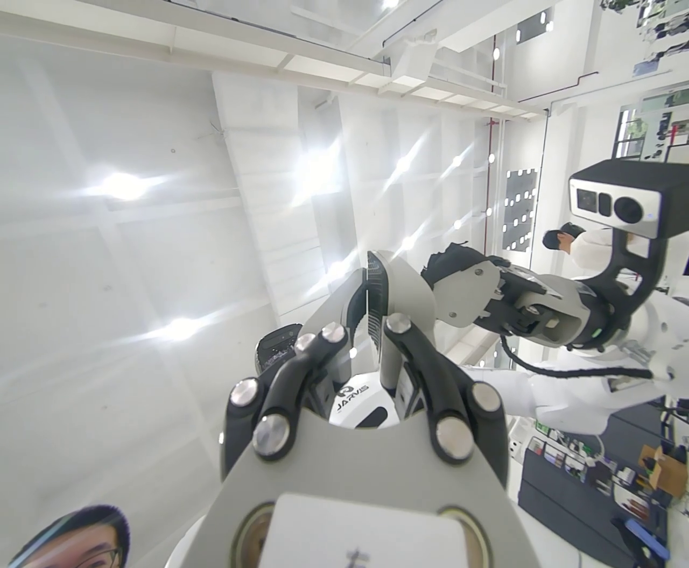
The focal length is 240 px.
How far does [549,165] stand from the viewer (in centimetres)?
545.3

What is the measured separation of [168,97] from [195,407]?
326.2cm

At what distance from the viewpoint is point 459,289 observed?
0.198 metres

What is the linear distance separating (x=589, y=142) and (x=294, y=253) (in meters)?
6.265

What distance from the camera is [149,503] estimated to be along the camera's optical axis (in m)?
2.686

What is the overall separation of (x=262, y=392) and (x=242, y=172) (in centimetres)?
288.7

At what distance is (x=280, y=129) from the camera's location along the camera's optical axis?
8.709ft

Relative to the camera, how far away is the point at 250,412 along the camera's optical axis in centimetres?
7.2

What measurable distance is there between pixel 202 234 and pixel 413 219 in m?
3.456

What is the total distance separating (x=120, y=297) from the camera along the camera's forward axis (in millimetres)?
2159

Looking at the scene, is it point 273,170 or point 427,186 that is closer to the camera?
point 273,170

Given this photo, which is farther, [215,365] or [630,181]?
[215,365]

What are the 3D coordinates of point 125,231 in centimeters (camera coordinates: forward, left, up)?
(213.6, 213.4, 30.9)

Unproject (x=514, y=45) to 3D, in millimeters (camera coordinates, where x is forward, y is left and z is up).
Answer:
(5095, -3166, 4673)

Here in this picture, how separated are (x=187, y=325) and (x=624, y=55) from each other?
7743mm

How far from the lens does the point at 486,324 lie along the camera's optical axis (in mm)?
209

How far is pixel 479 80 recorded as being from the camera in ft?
15.385

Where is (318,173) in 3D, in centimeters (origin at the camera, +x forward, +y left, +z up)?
(318.7, 62.5, 123.0)

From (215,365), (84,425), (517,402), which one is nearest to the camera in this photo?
(517,402)

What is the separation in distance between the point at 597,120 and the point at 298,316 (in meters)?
6.718

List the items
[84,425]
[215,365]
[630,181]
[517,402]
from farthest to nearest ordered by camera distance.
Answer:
[215,365]
[84,425]
[517,402]
[630,181]

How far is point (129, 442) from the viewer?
2.443m

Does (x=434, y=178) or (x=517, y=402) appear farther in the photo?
(x=434, y=178)
